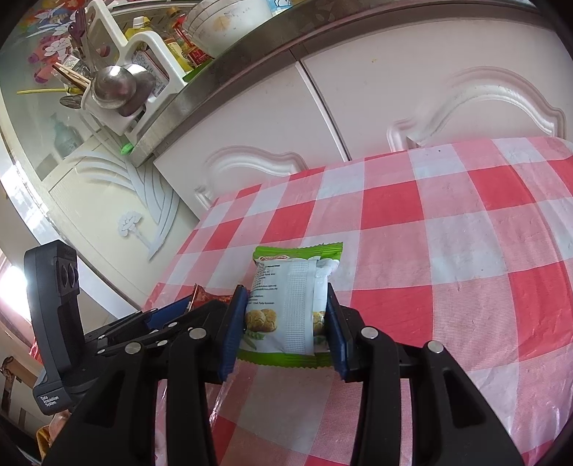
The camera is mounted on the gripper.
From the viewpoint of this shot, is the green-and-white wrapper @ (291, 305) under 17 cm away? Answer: yep
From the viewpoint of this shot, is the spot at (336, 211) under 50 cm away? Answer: yep
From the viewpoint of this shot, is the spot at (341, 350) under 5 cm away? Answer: nope
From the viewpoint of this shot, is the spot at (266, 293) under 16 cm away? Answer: yep
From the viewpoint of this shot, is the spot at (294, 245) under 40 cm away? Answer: yep
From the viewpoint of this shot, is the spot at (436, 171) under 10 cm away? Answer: nope
